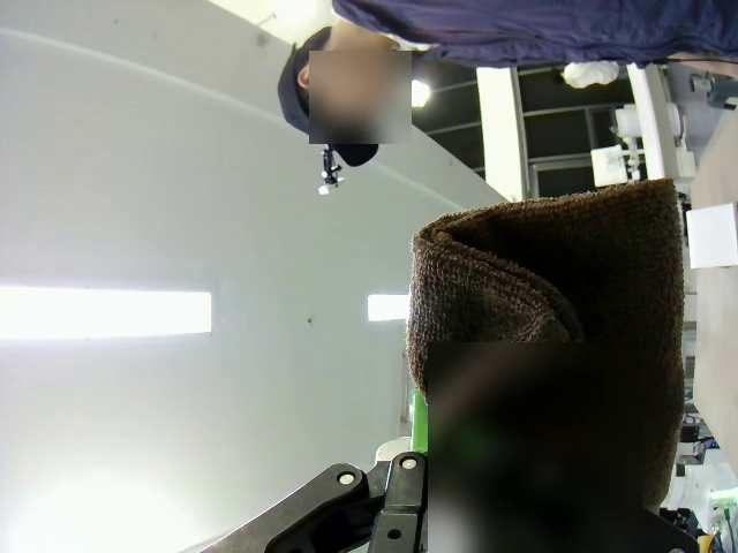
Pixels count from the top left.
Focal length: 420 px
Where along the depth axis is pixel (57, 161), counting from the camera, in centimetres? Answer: 115.3 centimetres.
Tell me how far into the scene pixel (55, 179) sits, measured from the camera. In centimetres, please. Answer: 115.5 centimetres.
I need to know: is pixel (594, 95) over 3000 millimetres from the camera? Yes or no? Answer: Yes.
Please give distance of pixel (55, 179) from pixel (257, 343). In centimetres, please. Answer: 116.1 centimetres.
